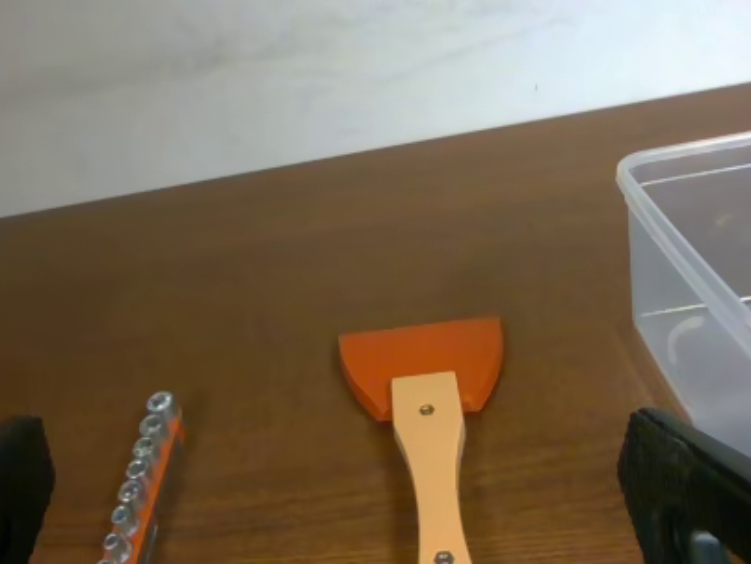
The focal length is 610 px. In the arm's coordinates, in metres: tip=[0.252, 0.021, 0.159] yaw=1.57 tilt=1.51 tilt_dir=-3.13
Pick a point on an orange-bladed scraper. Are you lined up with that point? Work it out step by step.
Orange-bladed scraper: at (422, 369)
Where the gripper would land, going straight down: below the picture
Error right in the picture: about 0.015 m
Error up in the picture: about 0.183 m
Picture right, in the arm's axes = (cos(yaw), sin(yaw)) = (cos(1.57), sin(1.57)) = (0.001, 1.000)
Picture up, in the arm's axes = (-sin(yaw), cos(yaw)) = (-1.000, 0.001)
Move = error right * picture right + error up * picture up = 0.015 * (0.001, 1.000) + 0.183 * (-1.000, 0.001) = (-0.183, 0.015) m
New position = tip + move = (0.252, 0.021) + (-0.183, 0.015) = (0.069, 0.036) m
Distance to move = sqrt((-0.183)^2 + 0.015^2) = 0.184 m
Lined up (within 0.02 m)? 0.184 >= 0.02, so no
